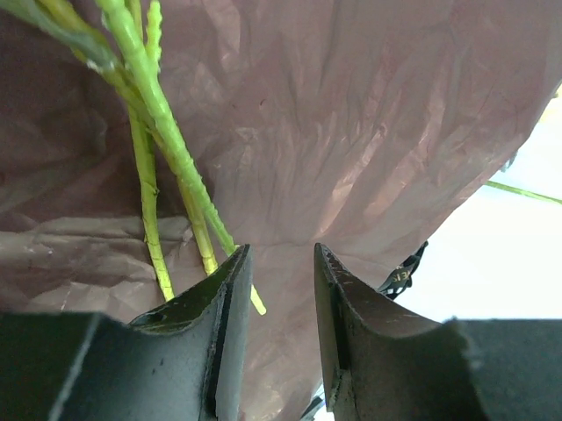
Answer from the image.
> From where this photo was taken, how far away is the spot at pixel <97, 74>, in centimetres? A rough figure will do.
9 cm.
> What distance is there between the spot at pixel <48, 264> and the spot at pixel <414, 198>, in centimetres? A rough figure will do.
About 25 cm.
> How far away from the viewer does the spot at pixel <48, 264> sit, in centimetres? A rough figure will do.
Depth: 11 cm.
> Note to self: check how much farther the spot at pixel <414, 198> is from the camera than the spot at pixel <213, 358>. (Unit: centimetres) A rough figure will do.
21 cm behind.
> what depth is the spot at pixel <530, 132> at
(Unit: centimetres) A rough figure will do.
Roughly 29 cm.
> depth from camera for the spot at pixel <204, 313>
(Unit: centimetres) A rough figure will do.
Roughly 8 cm.
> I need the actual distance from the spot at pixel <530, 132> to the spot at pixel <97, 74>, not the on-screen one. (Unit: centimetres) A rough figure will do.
Just about 33 cm.
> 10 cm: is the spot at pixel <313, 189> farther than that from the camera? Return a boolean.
true
